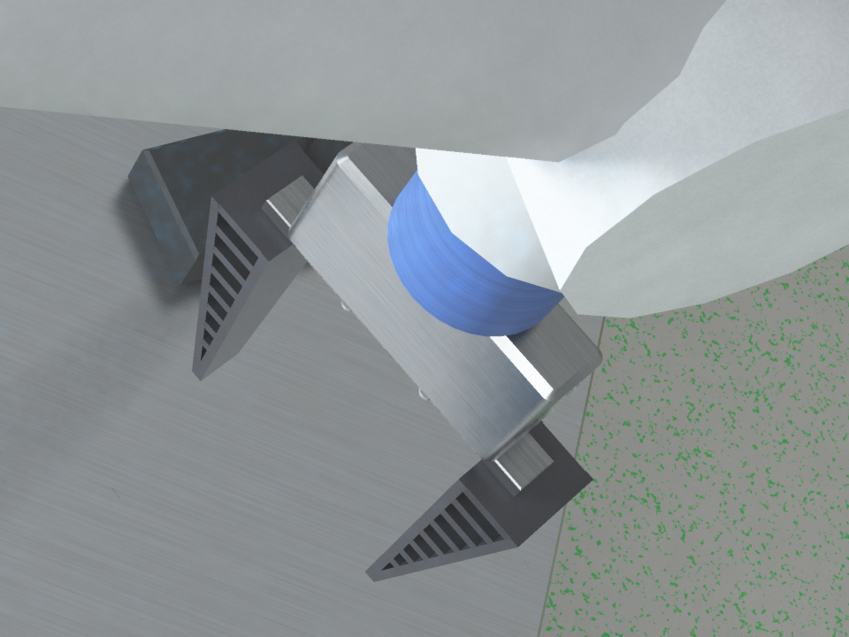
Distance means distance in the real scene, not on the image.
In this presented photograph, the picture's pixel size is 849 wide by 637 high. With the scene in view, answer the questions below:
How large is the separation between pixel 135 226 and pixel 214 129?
2.81 inches

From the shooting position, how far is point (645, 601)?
6.104 ft

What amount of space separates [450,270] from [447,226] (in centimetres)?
1.4

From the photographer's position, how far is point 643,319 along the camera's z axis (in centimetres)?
200.0

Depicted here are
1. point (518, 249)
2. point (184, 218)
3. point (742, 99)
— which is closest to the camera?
point (742, 99)

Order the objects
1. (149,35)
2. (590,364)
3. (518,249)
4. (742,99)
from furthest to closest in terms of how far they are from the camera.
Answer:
(590,364) > (518,249) > (742,99) > (149,35)

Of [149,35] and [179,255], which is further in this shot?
[179,255]

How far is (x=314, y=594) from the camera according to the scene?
2.978 ft

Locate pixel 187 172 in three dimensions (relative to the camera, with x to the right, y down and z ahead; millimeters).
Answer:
(-108, -67, 943)

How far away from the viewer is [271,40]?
0.323 metres

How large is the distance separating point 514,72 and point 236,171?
59.6 centimetres

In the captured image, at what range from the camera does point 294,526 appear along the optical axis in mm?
918

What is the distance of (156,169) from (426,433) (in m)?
0.175

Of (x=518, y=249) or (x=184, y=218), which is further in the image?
(x=184, y=218)

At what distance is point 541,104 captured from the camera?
38.1cm

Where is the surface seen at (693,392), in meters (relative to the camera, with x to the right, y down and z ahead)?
(0.259, 0.071, 1.986)

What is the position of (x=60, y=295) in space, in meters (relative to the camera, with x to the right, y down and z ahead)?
(-0.163, -0.010, 0.923)

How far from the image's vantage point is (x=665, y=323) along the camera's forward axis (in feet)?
6.591

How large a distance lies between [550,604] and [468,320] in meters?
1.314

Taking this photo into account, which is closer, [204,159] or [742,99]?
[742,99]

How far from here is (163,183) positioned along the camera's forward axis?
936 millimetres

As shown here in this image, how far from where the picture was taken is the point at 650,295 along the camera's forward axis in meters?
0.459

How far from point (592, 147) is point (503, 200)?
65mm
